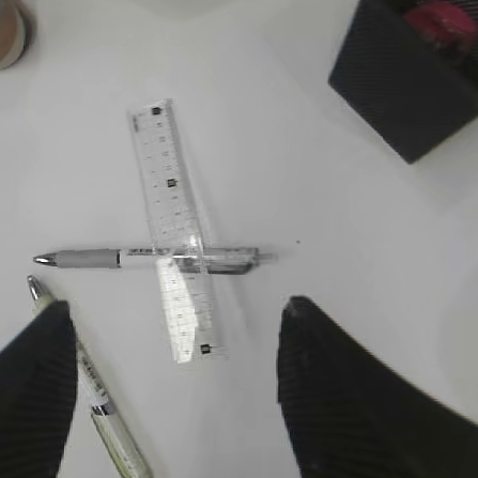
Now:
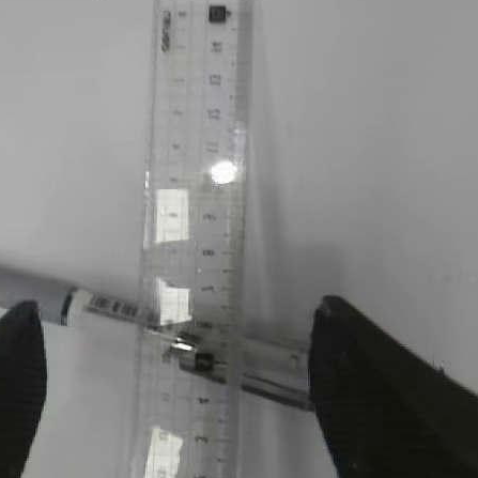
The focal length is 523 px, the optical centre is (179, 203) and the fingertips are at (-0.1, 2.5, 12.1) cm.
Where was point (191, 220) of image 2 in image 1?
[166, 201]
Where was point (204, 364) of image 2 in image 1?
[189, 262]
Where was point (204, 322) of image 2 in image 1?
[184, 244]
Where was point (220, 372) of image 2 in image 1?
[197, 267]
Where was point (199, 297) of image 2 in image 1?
[178, 234]
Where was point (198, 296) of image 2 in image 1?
[178, 233]
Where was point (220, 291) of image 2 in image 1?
[187, 228]
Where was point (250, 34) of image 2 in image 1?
[173, 116]
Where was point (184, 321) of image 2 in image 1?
[174, 246]
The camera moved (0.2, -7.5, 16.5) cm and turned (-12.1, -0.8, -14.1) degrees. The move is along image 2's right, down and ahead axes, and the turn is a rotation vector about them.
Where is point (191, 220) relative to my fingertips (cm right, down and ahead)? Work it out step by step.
In image 1: (166, 201)
Lens distortion: small
With the camera's turn undone = (166, 201) rotated by (12.1, 0.8, 14.1) degrees = (188, 88)
Shift in y = 88 - 220 = -132 px
Pixels from centre = 88 - 203 = -115 px
Depth = (focal length × move down - pixels from centre × move ahead) / shift = (523 × (-7.5) - (-115) × 16.5) / (-132) = (-3922.5 - (-1897.5)) / (-132) = -2025 / (-132) = 15.3 cm
Right of the camera = (x - centre x) × depth / focal length = (191 - 179) × 15.3 / 523 = 0.4 cm
Down from the camera = (y - centre y) × depth / focal length = (220 - 203) × 15.3 / 523 = 0.5 cm
Offset = (right, down, depth) - fingertips = (0.4, 0.5, 15.3) - (-0.1, 2.5, 12.1) = (0.5, -2.0, 3.2) cm
If I closed now, would that point be between the fingertips? no
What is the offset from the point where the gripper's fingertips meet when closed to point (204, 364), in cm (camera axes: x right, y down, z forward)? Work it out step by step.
In image 1: (189, 262)
Lens distortion: small
With the camera's turn undone = (189, 262) rotated by (12.1, 0.8, 14.1) degrees = (195, 154)
Shift in y = 154 - 364 = -210 px
Pixels from centre = 154 - 203 = -49 px
Depth = (focal length × move down - pixels from centre × move ahead) / shift = (523 × (-7.5) - (-49) × 16.5) / (-210) = (-3922.5 - (-808.5)) / (-210) = -3114 / (-210) = 14.8 cm
Right of the camera = (x - centre x) × depth / focal length = (204 - 179) × 14.8 / 523 = 0.7 cm
Down from the camera = (y - centre y) × depth / focal length = (364 - 203) × 14.8 / 523 = 4.6 cm
Offset = (right, down, depth) - fingertips = (0.7, 4.6, 14.8) - (-0.1, 2.5, 12.1) = (0.8, 2.1, 2.7) cm
If I closed now, would that point be between the fingertips? no
